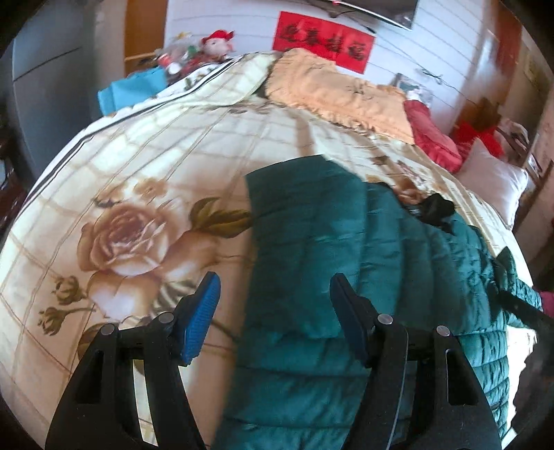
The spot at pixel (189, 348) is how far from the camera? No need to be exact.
~66 mm
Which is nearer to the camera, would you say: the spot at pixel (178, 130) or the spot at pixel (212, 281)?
the spot at pixel (212, 281)
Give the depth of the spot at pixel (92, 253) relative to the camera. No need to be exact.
~192 mm
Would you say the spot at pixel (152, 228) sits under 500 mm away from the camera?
yep
